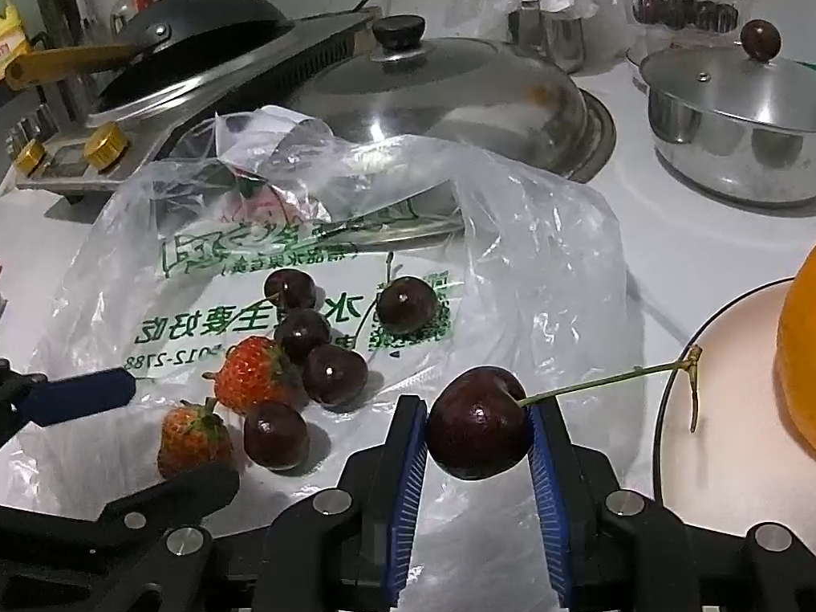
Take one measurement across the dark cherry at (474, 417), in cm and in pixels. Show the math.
True size ≈ 2.6 cm
Edge pixels: (466, 371), (486, 477)
Size in pixels = √((486 - 466)² + (477 - 371)²) = 108 px
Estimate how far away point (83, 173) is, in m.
0.32
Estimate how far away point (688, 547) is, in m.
0.06
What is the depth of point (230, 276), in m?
0.29
